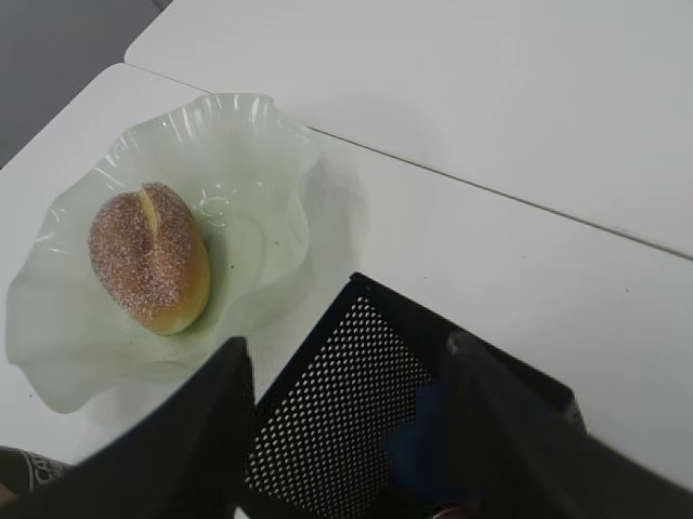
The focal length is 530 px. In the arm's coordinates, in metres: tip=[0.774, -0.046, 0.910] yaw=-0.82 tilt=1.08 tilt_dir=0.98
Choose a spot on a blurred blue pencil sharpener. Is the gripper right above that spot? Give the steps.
Blurred blue pencil sharpener: pixel (428, 434)
Spot straight below the gripper: (466, 465)
Offset right in the image ≈ -0.007 m
Offset up in the image ≈ 0.007 m
Image right, in the arm's axes = (cos(yaw), sin(yaw)) = (cos(-0.82), sin(-0.82)) = (0.682, -0.731)
Image up, in the arm's axes = (-sin(yaw), cos(yaw)) = (0.731, 0.682)
Move = offset right · image right + offset up · image up = -0.007 · (0.682, -0.731) + 0.007 · (0.731, 0.682) = (0.000, 0.010) m
New position = tip + move = (0.774, -0.046) + (0.000, 0.010) = (0.774, -0.036) m
Distance to move = √(0.000² + 0.010²) = 0.010 m
Lined up (within 0.02 m)? 0.010 < 0.02, so yes
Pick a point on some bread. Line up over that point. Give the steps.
Bread: pixel (149, 256)
Spot straight below the gripper: (466, 465)
Offset right in the image ≈ -0.155 m
Offset up in the image ≈ 0.120 m
Image right, in the arm's axes = (cos(yaw), sin(yaw)) = (cos(-0.82), sin(-0.82)) = (0.682, -0.731)
Image up, in the arm's axes = (-sin(yaw), cos(yaw)) = (0.731, 0.682)
Move = offset right · image right + offset up · image up = -0.155 · (0.682, -0.731) + 0.120 · (0.731, 0.682) = (-0.018, 0.195) m
New position = tip + move = (0.774, -0.046) + (-0.018, 0.195) = (0.756, 0.149) m
Distance to move = √((-0.018)² + 0.195²) = 0.196 m
Lined up already (within 0.02 m)? 0.196 ≥ 0.02, so no
